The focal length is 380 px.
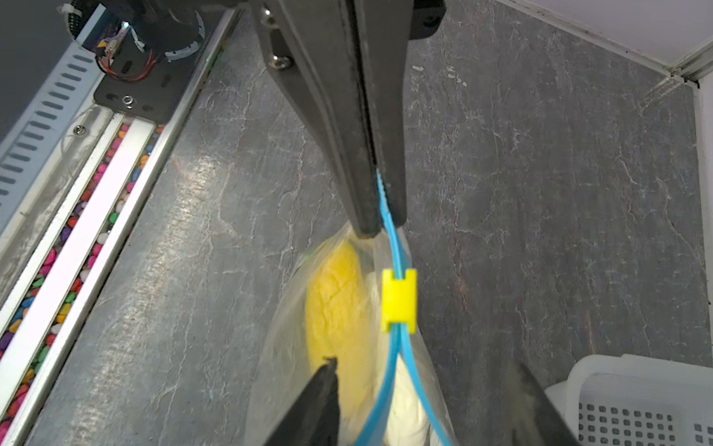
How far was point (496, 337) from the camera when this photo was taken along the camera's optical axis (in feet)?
1.419

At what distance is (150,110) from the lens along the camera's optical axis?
1.421 ft

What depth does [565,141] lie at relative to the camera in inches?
19.58

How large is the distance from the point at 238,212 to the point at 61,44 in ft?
0.832

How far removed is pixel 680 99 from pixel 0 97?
897mm

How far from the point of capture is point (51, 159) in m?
0.422

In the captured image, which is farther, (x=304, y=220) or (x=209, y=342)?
(x=304, y=220)

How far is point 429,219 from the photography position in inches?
17.78

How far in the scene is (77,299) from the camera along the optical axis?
1.326 feet

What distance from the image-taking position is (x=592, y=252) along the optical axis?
0.467 meters

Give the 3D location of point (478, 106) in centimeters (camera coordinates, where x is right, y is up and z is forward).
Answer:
(16.8, 15.0, 49.1)

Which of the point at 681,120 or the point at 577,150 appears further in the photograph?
the point at 681,120

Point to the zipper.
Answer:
(392, 247)

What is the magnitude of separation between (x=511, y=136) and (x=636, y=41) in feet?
1.181

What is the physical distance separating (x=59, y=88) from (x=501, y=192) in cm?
49.9

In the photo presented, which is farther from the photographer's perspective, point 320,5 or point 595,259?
point 595,259

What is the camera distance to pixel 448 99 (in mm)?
488

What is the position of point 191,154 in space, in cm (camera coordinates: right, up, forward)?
(-17.1, 7.2, 43.6)
